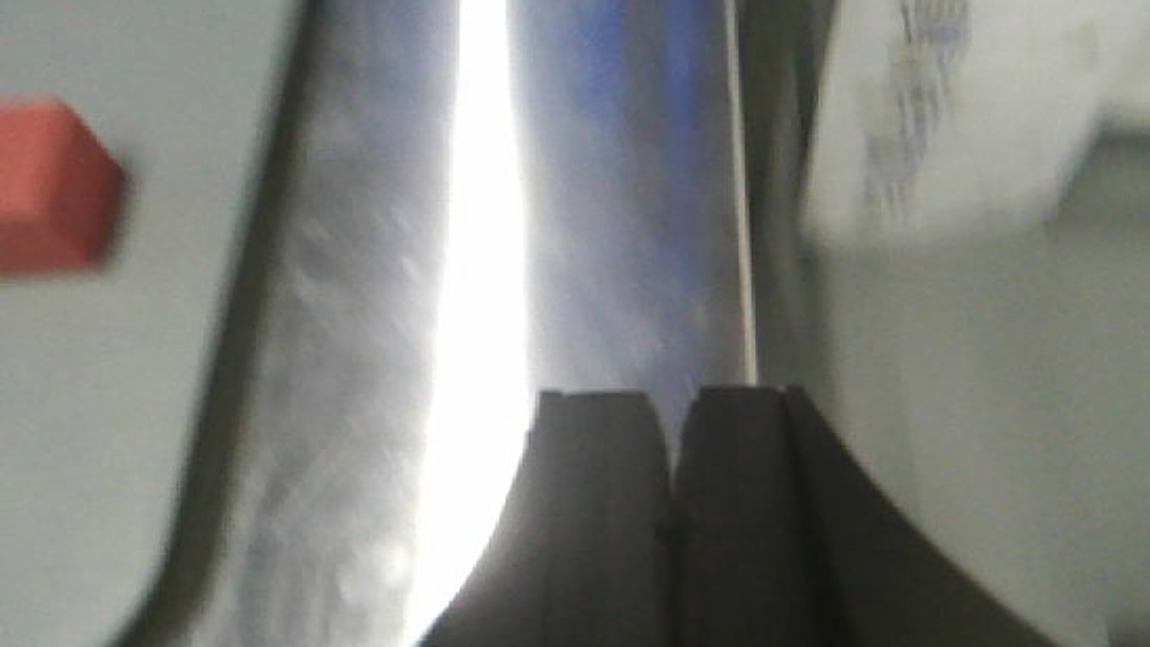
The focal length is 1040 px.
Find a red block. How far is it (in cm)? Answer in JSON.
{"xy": [45, 190], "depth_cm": 25.0}
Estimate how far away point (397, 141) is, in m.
0.31
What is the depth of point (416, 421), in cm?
26.2
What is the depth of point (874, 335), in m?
1.16
